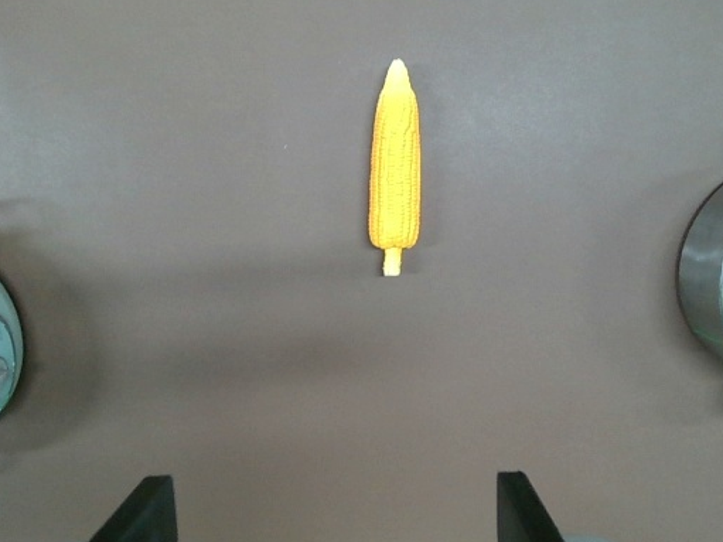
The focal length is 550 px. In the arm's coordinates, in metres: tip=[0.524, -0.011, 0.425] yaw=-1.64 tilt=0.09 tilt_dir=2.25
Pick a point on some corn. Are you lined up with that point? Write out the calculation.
Corn: pixel (394, 211)
Going straight down, the gripper lands at: (385, 270)
Offset right in the image ≈ 0.010 m
Offset up in the image ≈ 0.061 m
Image right, in the arm's axes = (cos(yaw), sin(yaw)) = (cos(-1.64), sin(-1.64)) = (-0.069, -0.998)
Image up, in the arm's axes = (-sin(yaw), cos(yaw)) = (0.998, -0.069)
Move = offset right × image right + offset up × image up = 0.010 × (-0.069, -0.998) + 0.061 × (0.998, -0.069) = (0.060, -0.014) m
Target = tip + move = (0.524, -0.011) + (0.060, -0.014) = (0.584, -0.025) m
Length of the move = √(0.060² + (-0.014)²) = 0.062 m
Lined up (within 0.02 m)? 0.062 ≥ 0.02, so no
